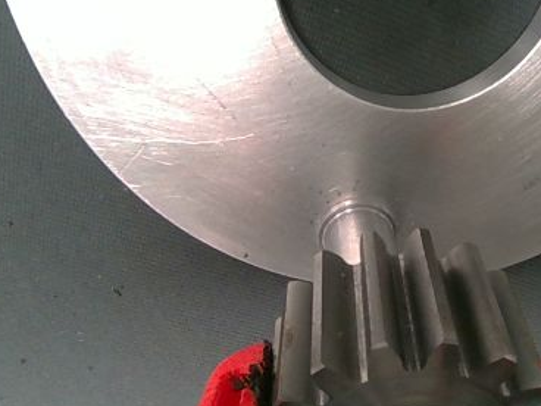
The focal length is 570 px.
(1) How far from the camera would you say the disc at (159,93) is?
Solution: Approximately 0.108 metres.
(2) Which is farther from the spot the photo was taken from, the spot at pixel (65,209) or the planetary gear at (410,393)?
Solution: The spot at pixel (65,209).
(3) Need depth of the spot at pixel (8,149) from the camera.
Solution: Approximately 0.119 metres.
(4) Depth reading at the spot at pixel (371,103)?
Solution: Approximately 0.108 metres.
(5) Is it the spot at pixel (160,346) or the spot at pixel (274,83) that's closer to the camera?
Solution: The spot at pixel (274,83).
